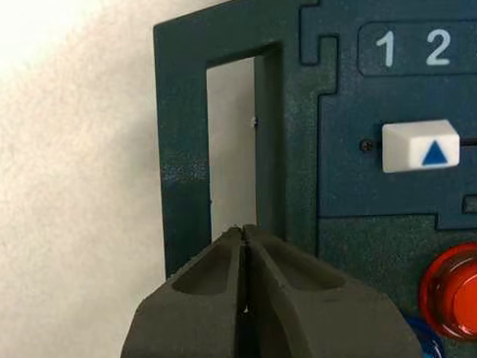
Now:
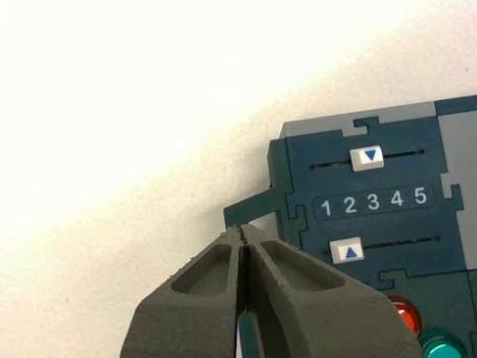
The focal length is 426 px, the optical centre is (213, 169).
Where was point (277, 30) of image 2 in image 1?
out of view
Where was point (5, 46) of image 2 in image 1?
out of view
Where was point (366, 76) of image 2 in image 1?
out of view
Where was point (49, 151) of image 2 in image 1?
out of view
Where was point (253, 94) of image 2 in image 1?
out of view
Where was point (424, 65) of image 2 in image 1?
out of view
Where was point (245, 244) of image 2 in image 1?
on the gripper
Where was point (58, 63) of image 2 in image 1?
out of view
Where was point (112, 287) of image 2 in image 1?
out of view
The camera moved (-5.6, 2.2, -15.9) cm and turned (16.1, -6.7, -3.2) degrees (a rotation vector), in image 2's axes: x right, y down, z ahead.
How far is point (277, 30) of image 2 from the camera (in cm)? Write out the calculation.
In image 1: out of view, so can't triangulate
Depth ≈ 38.4 cm
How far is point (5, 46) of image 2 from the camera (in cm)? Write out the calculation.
In image 1: out of view, so can't triangulate
Depth ≈ 40.9 cm
